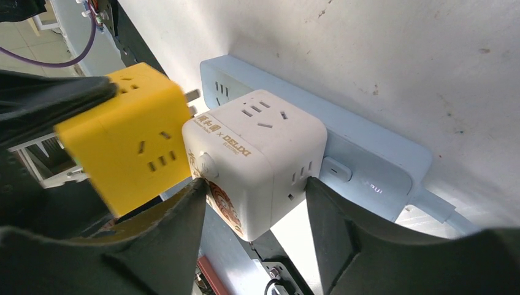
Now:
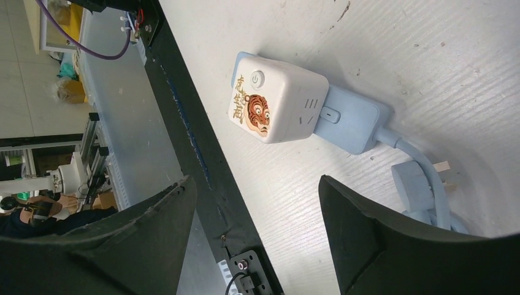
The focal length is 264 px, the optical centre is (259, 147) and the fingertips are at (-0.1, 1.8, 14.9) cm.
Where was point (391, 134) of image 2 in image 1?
[438, 202]
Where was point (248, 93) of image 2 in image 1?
[205, 177]
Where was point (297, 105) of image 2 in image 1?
[278, 191]
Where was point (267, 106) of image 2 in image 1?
[231, 205]
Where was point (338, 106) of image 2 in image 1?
[347, 160]
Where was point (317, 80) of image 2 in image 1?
[304, 139]
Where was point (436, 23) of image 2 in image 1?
out of view
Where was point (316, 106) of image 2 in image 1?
[311, 167]
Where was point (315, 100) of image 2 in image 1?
[307, 164]
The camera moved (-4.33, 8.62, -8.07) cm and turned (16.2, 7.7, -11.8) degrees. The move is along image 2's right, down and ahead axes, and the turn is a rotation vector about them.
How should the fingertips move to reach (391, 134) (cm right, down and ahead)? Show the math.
Match in image 1: (438, 202)
Lens distortion: small
With the camera's turn undone = (438, 202) rotated by (-16.2, -7.7, 11.8) degrees = (385, 314)
Parallax in y = 314 − 134 = 180 px
Pixels from centre = 314 − 147 = 167 px
Depth = (focal length × move down − pixels from centre × move ahead) / parallax = (264 × 8.62 − 167 × (-8.07)) / 180 = (2275.68 − (-1347.69)) / 180 = 3623.37 / 180 = 20.1 cm
Right of the camera = (x − centre x) × depth / focal length = (391 − 259) × 20.1 / 264 = 10.1 cm
Down from the camera = (y − centre y) × depth / focal length = (134 − 147) × 20.1 / 264 = -1.0 cm
From the fingertips = (right, down, depth) − fingertips = (10.1, -1.0, 20.1) − (-0.1, 1.8, 14.9) = (10.2, -2.8, 5.2) cm
Between the fingers? no
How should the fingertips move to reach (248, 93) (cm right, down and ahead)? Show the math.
Match in image 1: (205, 177)
Lens distortion: small
With the camera's turn undone = (205, 177) rotated by (-16.2, -7.7, 11.8) degrees = (147, 242)
Parallax in y = 242 − 93 = 149 px
Pixels from centre = 242 − 147 = 95 px
Depth = (focal length × move down − pixels from centre × move ahead) / parallax = (264 × 8.62 − 95 × (-8.07)) / 149 = (2275.68 − (-766.65)) / 149 = 3042.33 / 149 = 20.4 cm
Right of the camera = (x − centre x) × depth / focal length = (248 − 259) × 20.4 / 264 = -0.8 cm
Down from the camera = (y − centre y) × depth / focal length = (93 − 147) × 20.4 / 264 = -4.2 cm
From the fingertips = (right, down, depth) − fingertips = (-0.8, -4.2, 20.4) − (-0.1, 1.8, 14.9) = (-0.7, -6.0, 5.5) cm
Between the fingers? no
